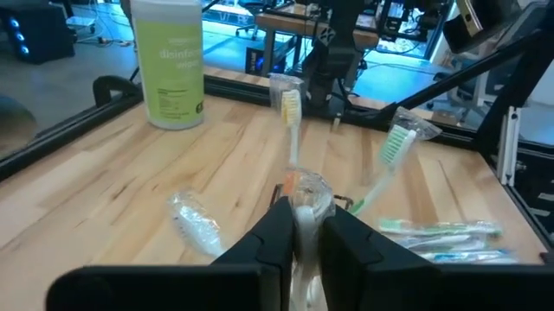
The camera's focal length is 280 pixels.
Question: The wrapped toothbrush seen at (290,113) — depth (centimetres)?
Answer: Around 23.7 centimetres.

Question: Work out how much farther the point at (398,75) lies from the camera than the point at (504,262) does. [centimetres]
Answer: Close to 315.1 centimetres.

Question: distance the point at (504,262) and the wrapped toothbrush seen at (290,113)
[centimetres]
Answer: Roughly 33.1 centimetres in a straight line.

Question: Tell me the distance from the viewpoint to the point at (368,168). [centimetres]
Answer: Looks like 49.8 centimetres.

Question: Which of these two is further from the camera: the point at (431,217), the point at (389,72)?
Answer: The farther one is the point at (389,72).

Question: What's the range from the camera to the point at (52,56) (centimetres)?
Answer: The point at (52,56) sits about 298.5 centimetres away.

